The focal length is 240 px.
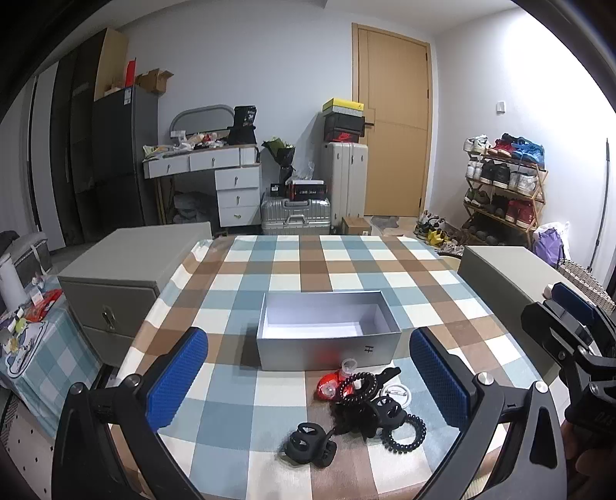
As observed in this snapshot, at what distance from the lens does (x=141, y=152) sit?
146.0 cm

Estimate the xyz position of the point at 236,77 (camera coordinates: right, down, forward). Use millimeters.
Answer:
(-659, -1685, 1596)

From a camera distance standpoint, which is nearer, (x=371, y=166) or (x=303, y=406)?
(x=303, y=406)

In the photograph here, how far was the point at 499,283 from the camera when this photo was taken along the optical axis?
0.438m

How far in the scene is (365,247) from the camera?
2.172 ft

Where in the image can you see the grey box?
[327,335]

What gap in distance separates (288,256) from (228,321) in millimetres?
266

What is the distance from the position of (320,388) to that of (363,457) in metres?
0.102

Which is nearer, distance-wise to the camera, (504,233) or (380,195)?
(504,233)

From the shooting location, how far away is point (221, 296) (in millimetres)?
443

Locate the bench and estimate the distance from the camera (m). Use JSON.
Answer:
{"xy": [270, 265], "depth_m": 0.556}

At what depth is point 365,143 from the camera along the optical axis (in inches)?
81.63

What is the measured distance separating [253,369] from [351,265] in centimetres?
35.3

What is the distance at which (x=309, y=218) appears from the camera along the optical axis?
1607 mm

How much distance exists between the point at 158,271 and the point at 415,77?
2.760m

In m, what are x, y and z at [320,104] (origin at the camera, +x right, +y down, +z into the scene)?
(0.109, -1.458, 1.830)

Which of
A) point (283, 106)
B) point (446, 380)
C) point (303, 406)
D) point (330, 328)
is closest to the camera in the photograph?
point (446, 380)

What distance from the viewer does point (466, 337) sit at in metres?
0.335

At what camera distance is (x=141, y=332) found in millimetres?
313
